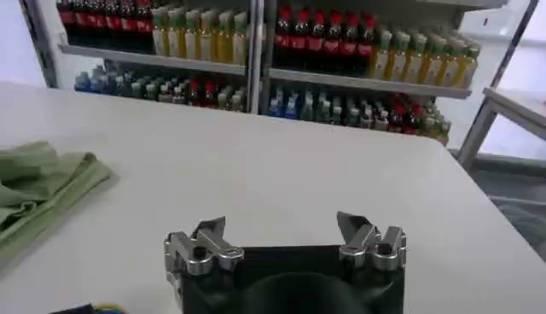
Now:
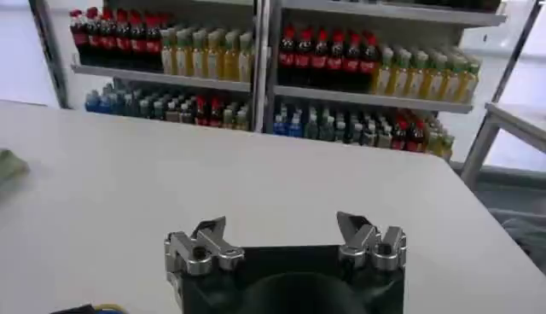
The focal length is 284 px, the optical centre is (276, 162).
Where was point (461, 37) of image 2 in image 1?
[462, 20]
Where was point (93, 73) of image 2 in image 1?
[82, 54]
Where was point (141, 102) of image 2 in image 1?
[133, 85]
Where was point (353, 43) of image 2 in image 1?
[351, 25]
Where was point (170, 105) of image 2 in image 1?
[163, 88]
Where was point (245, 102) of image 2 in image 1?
[240, 86]
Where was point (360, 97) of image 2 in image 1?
[357, 81]
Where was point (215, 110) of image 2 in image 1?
[209, 94]
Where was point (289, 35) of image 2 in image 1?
[285, 16]
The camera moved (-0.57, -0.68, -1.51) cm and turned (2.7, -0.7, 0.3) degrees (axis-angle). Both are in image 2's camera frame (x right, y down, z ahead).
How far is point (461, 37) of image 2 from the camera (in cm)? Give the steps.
In image 1: (462, 20)
Lens distortion: small
Without the rotation = (462, 20) rotated by (-2.7, 0.7, -0.3) degrees = (462, 34)
Shift in y = 34 - 37 = -3 px, too small to triangulate
Estimated depth ~ 142.3 cm
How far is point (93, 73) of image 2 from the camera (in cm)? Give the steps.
In image 1: (82, 54)
Lens distortion: small
Without the rotation = (82, 54) rotated by (-2.7, 0.7, -0.3) degrees = (90, 71)
Shift in x = 90 - 93 = -3 px, too small to triangulate
Estimated depth ~ 134.1 cm
